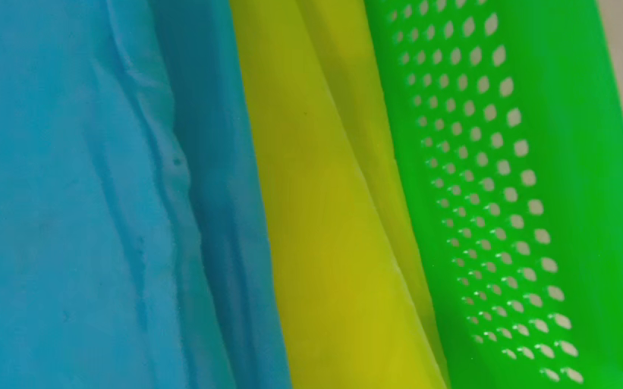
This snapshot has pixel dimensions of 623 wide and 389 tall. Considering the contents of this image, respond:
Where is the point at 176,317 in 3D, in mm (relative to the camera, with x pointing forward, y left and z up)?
(122, 31, -28)

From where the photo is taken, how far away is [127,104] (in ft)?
0.433

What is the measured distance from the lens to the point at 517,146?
0.125m

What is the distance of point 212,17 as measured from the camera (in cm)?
15.8

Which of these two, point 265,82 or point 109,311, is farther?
point 265,82

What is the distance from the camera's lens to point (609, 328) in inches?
4.31

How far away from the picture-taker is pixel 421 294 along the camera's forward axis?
0.587 ft

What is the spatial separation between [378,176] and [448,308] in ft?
0.175

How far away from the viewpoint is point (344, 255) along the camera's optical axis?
172 millimetres

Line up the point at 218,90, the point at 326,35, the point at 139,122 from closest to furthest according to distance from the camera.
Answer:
the point at 139,122
the point at 218,90
the point at 326,35

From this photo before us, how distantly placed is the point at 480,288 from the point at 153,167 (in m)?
0.105

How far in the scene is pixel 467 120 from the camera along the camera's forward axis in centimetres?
14.5

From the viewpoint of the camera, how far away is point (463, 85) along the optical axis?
0.144 meters

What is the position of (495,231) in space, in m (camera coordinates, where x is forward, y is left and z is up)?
(0.145, -0.055, -0.011)

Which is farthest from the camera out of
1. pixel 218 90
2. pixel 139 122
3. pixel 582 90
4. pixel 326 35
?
pixel 326 35

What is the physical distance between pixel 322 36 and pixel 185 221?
0.085 meters

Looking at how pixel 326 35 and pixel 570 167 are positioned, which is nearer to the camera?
pixel 570 167

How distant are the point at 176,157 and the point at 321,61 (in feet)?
0.231

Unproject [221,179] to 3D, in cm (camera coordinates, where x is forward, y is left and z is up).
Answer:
(14.7, 2.4, 0.3)

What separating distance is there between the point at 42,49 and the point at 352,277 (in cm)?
10.6

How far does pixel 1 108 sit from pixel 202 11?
5.8 cm

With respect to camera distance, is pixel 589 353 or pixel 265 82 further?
pixel 265 82

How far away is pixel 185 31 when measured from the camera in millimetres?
157
